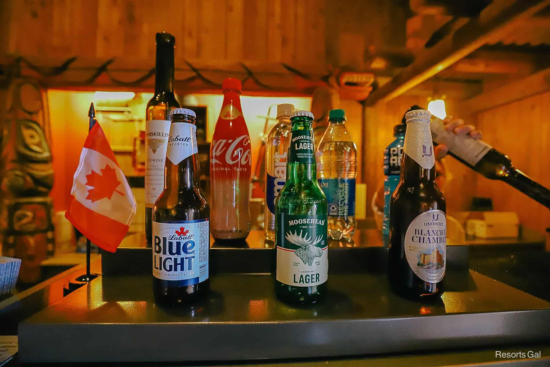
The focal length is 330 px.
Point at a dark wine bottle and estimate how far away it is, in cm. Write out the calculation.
Position in the image: (158, 126)
Edge pixels: (147, 245), (168, 33)
Span in the image = √((168 - 147)² + (245 - 33)²) = 213 px
Real span ≈ 31.7 cm
Distance from the camera = focal length · real span / span in the image = 330 · 31.7 / 213 = 49.1 cm
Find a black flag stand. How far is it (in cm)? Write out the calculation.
Position in the image: (88, 276)
Edge pixels: (79, 287), (93, 104)
Span in the image = √((93 - 79)² + (287 - 104)²) = 184 px
Real span ≈ 26.2 cm
Distance from the camera = focal length · real span / span in the image = 330 · 26.2 / 184 = 47.0 cm
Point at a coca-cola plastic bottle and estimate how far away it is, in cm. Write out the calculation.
Position in the image: (230, 169)
Edge pixels: (229, 238), (231, 77)
Span in the image = √((231 - 229)² + (238 - 77)²) = 161 px
Real span ≈ 24.6 cm
Distance from the camera = focal length · real span / span in the image = 330 · 24.6 / 161 = 50.4 cm
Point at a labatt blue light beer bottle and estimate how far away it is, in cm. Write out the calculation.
Position in the image: (181, 220)
Edge pixels: (180, 303), (183, 108)
Span in the image = √((183 - 180)² + (303 - 108)²) = 195 px
Real span ≈ 22.7 cm
Distance from the camera = focal length · real span / span in the image = 330 · 22.7 / 195 = 38.4 cm
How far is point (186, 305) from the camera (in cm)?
38.0
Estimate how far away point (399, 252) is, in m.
0.404
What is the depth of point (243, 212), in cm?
51.6
